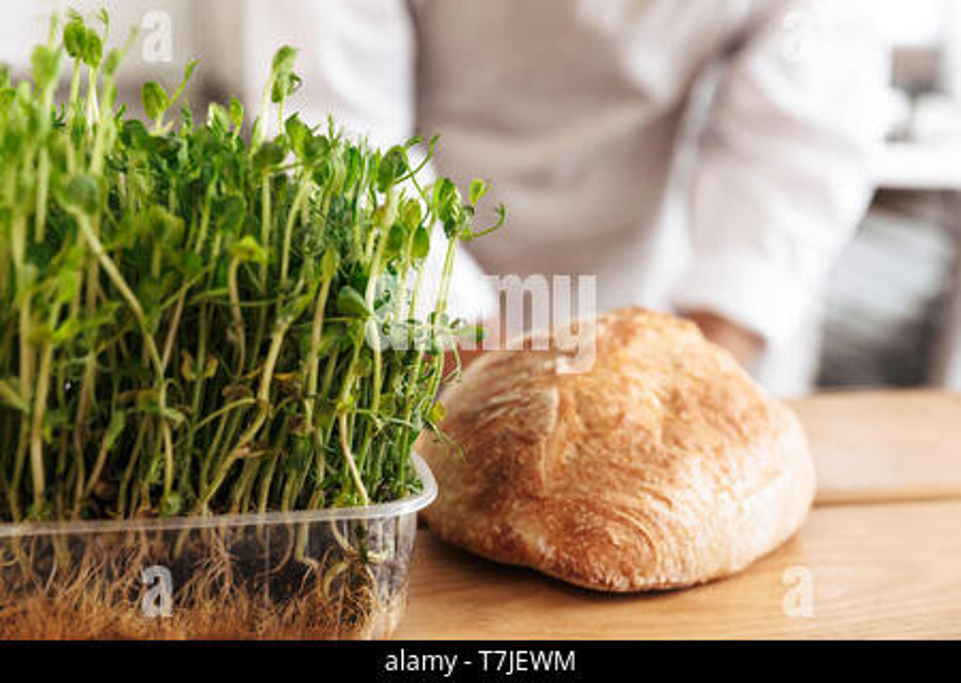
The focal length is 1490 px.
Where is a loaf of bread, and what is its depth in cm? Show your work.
Position in the image: (620, 462)
Opposite edges: (423, 453), (812, 466)
Size in pixels = sqrt((812 - 423)**2 + (466 - 453)**2) = 389 px
Actual size ~ 22.0 cm
Distance from the camera = focal length * actual size / size in pixels = 1490 * 22.0 / 389 = 84.3 cm
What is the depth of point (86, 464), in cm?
71.1
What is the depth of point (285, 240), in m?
0.704
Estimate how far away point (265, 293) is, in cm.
70.9
